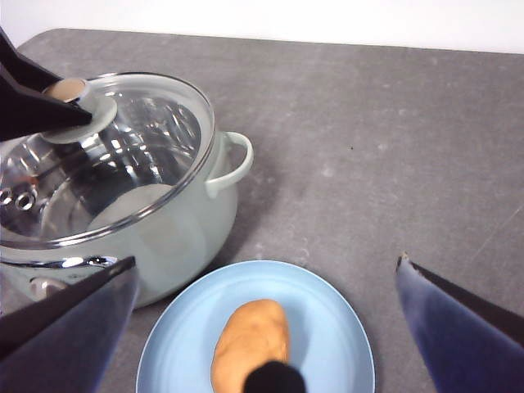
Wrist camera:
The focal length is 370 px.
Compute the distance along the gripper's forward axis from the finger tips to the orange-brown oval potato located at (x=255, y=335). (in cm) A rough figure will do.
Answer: 12
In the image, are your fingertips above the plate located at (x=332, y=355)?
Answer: yes
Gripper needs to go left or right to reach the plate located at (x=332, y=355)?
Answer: right
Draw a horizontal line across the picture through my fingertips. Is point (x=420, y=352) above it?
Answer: no
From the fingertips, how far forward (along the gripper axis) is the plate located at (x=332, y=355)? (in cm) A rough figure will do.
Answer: 14
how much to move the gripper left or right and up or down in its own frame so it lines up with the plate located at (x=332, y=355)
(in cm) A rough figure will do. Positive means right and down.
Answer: 6, 18
